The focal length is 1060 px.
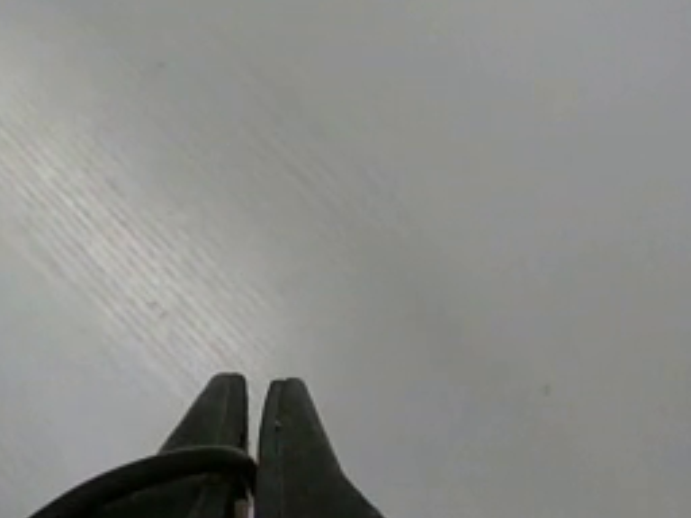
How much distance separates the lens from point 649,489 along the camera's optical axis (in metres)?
0.375

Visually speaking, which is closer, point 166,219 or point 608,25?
point 166,219

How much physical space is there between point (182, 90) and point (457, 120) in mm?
103

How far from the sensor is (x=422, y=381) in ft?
1.237

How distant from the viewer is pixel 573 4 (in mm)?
414

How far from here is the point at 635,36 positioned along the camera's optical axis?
1.356 ft

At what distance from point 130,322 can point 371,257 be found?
0.089 meters

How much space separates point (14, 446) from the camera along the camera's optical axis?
0.361 m

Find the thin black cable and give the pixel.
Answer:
(166, 465)

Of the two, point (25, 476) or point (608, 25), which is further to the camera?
point (608, 25)

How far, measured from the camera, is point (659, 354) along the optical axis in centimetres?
38.6

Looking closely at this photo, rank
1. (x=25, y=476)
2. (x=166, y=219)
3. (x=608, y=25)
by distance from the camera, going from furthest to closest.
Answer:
1. (x=608, y=25)
2. (x=166, y=219)
3. (x=25, y=476)

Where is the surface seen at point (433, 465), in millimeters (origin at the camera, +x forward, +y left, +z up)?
(371, -30, -72)

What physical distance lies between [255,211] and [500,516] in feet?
0.453

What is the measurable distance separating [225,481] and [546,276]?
29.9cm

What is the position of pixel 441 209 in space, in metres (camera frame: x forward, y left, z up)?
(0.392, -0.035, 0.018)

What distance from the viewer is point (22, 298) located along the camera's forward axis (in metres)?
0.372

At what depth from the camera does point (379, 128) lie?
0.397 m
